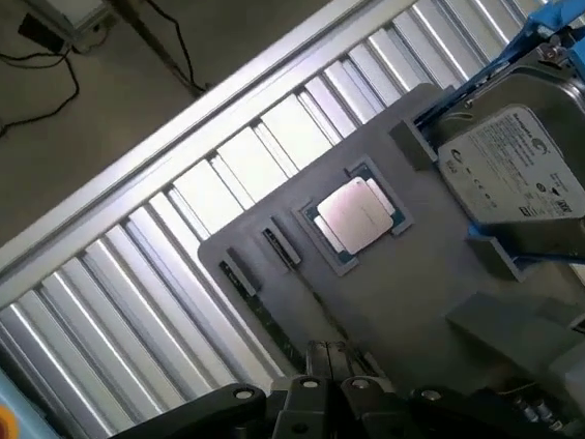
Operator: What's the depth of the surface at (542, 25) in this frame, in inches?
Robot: 5.4 inches
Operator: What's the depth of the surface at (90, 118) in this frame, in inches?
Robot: 46.4 inches
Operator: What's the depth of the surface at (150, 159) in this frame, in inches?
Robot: 11.7 inches
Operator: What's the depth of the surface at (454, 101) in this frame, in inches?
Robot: 8.5 inches
